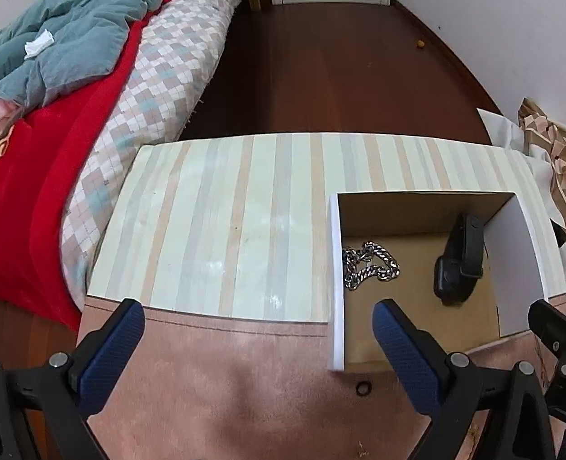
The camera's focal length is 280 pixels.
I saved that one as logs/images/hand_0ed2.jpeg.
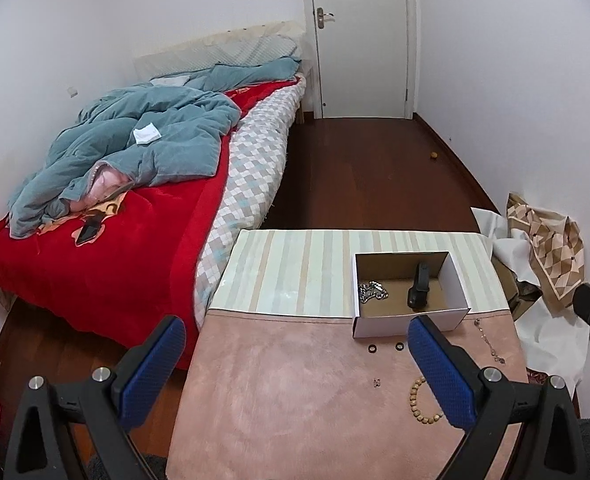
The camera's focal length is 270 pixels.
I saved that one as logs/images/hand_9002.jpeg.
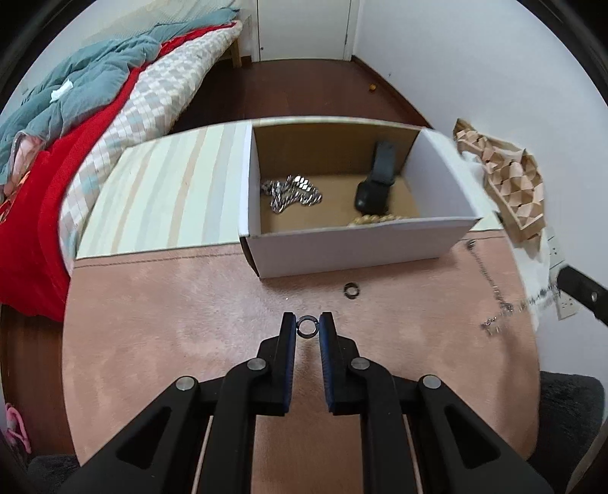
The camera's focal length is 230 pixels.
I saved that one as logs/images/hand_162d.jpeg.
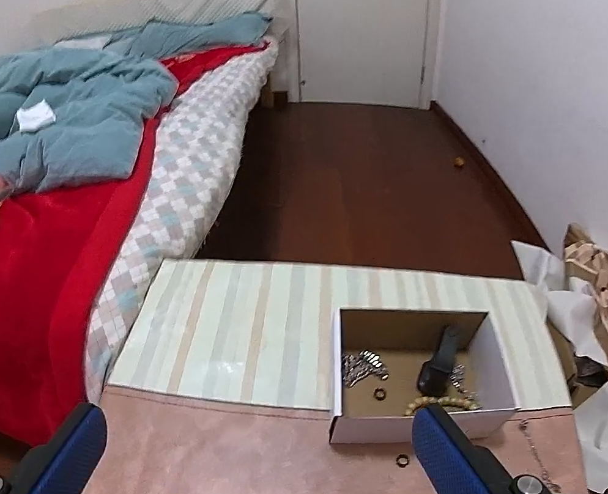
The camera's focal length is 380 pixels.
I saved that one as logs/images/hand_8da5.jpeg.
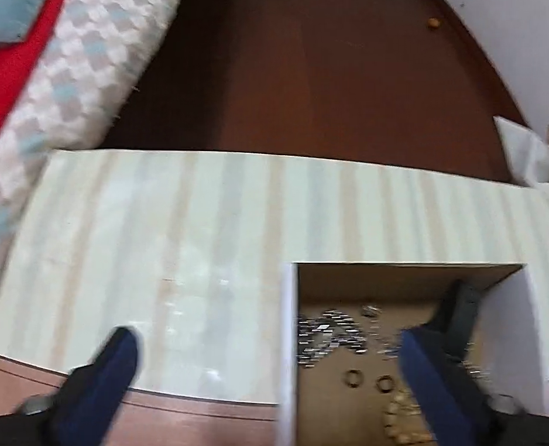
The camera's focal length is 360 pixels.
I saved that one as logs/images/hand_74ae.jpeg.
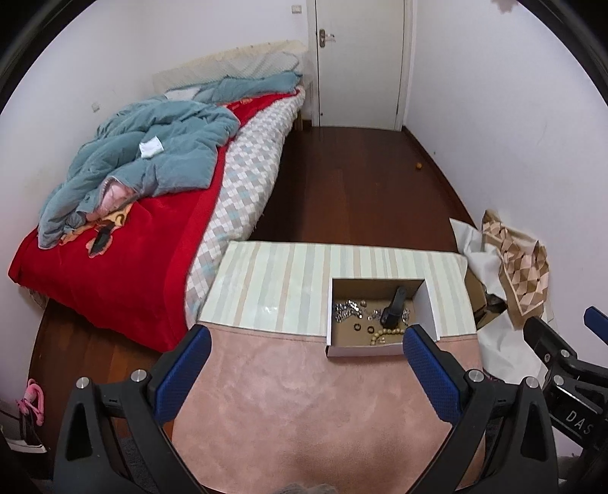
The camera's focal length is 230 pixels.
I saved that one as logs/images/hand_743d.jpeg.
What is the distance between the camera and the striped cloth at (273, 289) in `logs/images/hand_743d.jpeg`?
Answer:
18.3 inches
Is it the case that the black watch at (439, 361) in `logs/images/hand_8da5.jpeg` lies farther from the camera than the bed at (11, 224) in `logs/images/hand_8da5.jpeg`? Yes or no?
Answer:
no
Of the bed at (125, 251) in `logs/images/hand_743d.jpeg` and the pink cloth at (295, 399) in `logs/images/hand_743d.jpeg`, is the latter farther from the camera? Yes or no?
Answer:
no
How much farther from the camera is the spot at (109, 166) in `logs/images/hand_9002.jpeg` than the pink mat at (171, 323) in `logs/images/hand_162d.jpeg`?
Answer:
19.9 inches
